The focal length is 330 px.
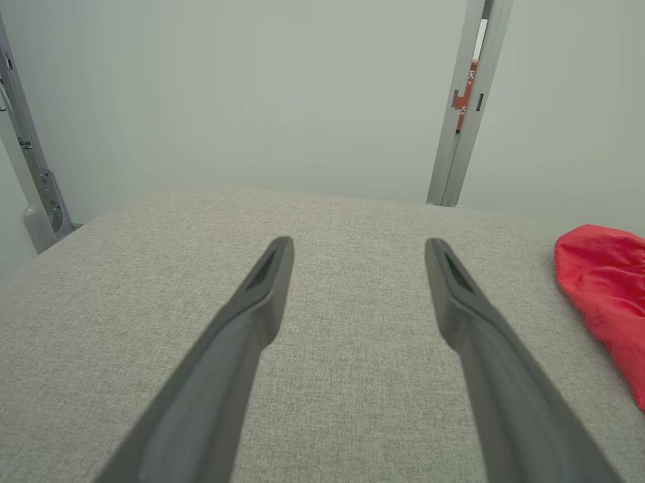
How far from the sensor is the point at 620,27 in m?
0.539

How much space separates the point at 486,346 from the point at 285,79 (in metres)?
0.711

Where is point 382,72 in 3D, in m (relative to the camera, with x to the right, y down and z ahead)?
(0.121, -0.341, 0.640)

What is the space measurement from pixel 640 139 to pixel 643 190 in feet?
0.431

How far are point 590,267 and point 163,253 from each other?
0.416 meters

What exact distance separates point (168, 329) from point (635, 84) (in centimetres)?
90.2

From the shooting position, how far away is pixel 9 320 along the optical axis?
26.9 cm

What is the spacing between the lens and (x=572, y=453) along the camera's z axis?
46 mm

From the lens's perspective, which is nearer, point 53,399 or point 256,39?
point 53,399

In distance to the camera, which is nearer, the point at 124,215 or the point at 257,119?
the point at 124,215

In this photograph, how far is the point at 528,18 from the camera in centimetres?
55.6

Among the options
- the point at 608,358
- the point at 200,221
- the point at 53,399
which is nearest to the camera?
the point at 53,399

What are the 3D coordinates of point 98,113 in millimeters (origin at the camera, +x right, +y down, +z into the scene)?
(-510, -294, 755)

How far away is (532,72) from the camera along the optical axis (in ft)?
1.972

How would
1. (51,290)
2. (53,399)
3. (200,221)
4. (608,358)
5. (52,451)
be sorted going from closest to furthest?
(52,451) → (53,399) → (608,358) → (51,290) → (200,221)

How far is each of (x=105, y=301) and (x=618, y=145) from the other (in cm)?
94.0

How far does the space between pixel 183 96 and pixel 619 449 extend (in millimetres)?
845

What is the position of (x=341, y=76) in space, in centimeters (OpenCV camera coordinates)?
(3.9, -33.8, 65.4)

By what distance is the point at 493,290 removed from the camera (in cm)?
29.4

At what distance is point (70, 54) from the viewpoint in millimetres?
693

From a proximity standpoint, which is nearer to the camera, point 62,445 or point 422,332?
point 62,445

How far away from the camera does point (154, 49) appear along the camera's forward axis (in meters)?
0.669

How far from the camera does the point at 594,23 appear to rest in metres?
0.543
